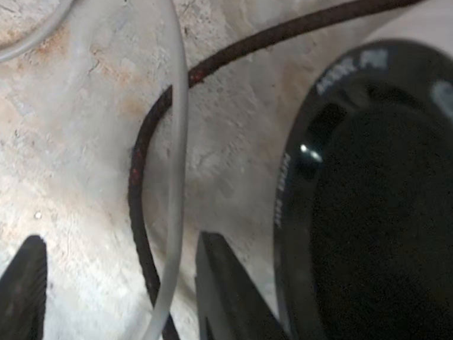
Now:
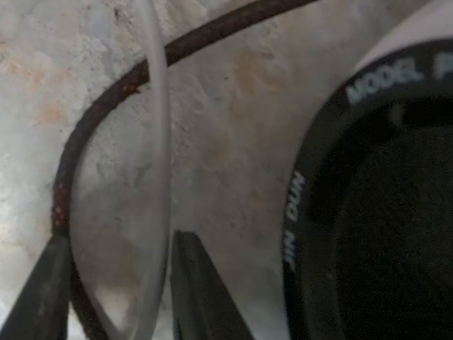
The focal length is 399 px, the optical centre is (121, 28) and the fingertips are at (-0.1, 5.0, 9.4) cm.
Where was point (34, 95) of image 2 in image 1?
[120, 91]
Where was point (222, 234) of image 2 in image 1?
[270, 217]
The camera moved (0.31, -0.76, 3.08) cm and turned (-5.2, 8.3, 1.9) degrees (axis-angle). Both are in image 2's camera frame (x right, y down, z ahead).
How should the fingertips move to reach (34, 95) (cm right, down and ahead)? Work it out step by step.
In image 1: (120, 91)
Lens distortion: small
Corrected for the turn = (120, 91) rotated by (5.2, -8.3, -1.9) degrees = (64, 56)
Shift in y = 56 − 95 = -39 px
Pixels from centre = 56 − 28 = 28 px
Depth = (focal length × move down − pixels from centre × move ahead) / shift = (399 × (-0.76) − 28 × 3.08) / (-39) = (-303.24 − 86.24) / (-39) = -389.48 / (-39) = 10.0 cm
Right of the camera ≈ -2.2 cm
Down from the camera ≈ 1.5 cm
From the fingertips = (right, down, depth) − fingertips = (-2.2, 1.5, 10.0) − (-0.1, 5.0, 9.4) = (-2.1, -3.5, 0.6) cm
Between the fingers? no
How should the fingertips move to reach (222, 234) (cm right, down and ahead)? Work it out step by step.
In image 1: (270, 217)
Lens distortion: small
Corrected for the turn = (270, 217) rotated by (5.2, -8.3, -1.9) degrees = (208, 164)
Shift in y = 164 − 234 = -70 px
Pixels from centre = 164 − 28 = 136 px
Depth = (focal length × move down − pixels from centre × move ahead) / shift = (399 × (-0.76) − 136 × 3.08) / (-70) = (-303.24 − 418.88) / (-70) = -722.12 / (-70) = 10.3 cm
Right of the camera ≈ 2.6 cm
Down from the camera ≈ 4.9 cm
From the fingertips = (right, down, depth) − fingertips = (2.6, 4.9, 10.3) − (-0.1, 5.0, 9.4) = (2.7, -0.1, 0.9) cm
Between the fingers? maybe
